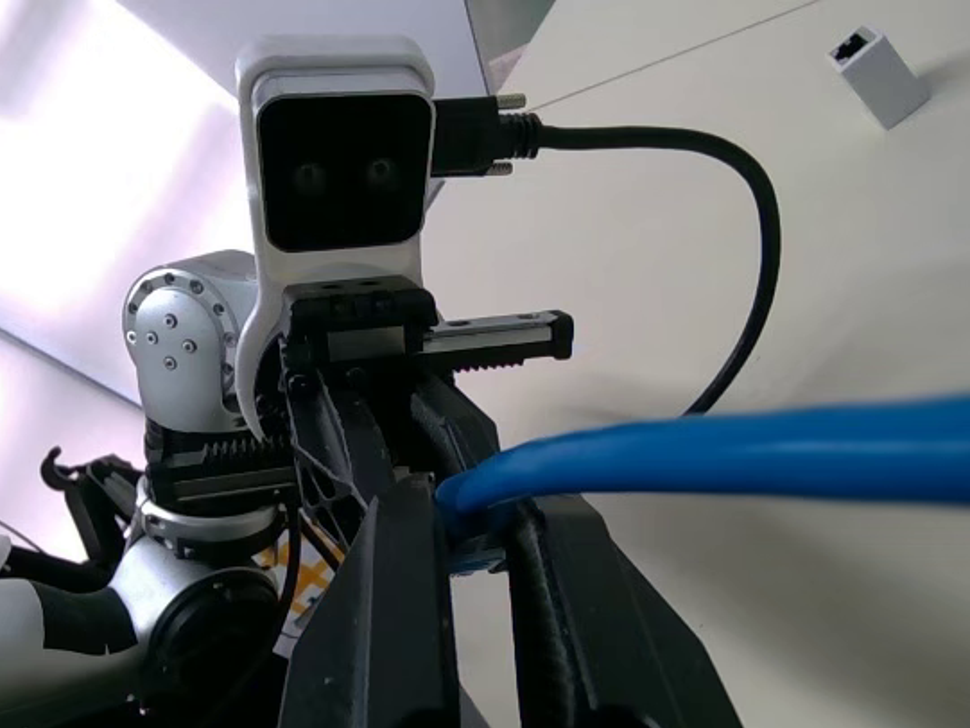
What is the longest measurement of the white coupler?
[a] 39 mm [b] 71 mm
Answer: a
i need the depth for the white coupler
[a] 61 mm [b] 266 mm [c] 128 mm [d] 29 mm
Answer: b
